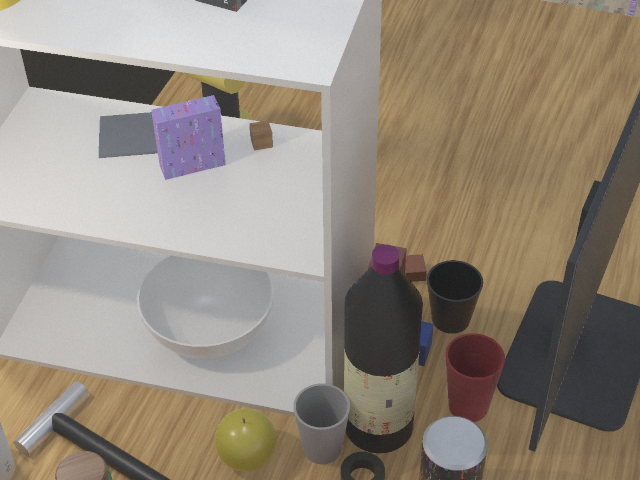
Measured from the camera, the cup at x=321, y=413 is one hundred forty centimetres away.
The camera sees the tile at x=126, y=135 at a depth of one hundred forty-two centimetres.
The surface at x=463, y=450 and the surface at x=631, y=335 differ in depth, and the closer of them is the surface at x=463, y=450.
